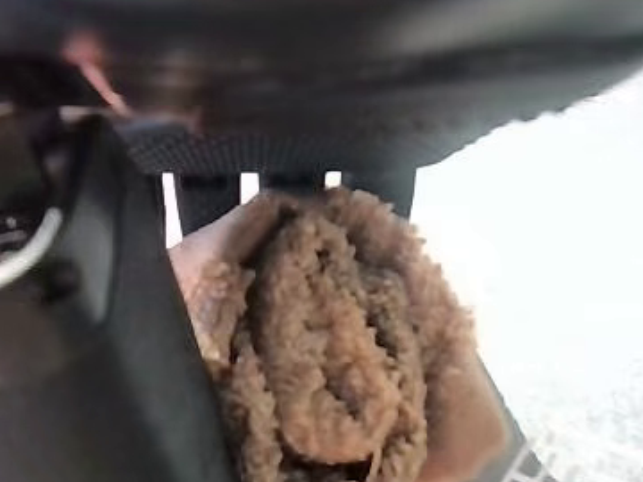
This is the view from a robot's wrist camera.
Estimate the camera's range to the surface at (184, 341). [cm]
Approximately 8 cm.

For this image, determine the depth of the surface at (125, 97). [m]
0.06 m or so.

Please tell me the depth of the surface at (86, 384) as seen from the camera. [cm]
The depth is 6 cm.

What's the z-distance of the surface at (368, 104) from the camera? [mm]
Close to 67 mm.

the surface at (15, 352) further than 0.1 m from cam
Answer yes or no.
No.

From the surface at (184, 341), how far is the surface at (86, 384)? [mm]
It's about 18 mm.

